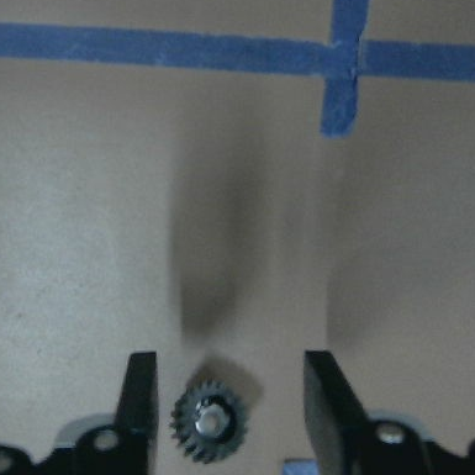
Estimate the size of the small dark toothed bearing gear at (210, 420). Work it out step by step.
True span ≈ 2.4 cm
Edges: (183, 448), (236, 395)
Span in the image = √((236 − 183)² + (448 − 395)²) = 75 px
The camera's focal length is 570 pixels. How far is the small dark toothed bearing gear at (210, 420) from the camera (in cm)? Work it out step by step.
Distance from the camera = focal length × true span / span in the image = 570 × 2.4 / 75 = 18.2 cm
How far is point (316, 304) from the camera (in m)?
0.174
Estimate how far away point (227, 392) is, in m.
0.177
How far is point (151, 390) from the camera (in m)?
0.137
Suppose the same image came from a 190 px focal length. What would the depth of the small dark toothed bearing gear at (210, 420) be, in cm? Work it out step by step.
Distance from the camera = focal length × true span / span in the image = 190 × 2.4 / 75 = 6.1 cm
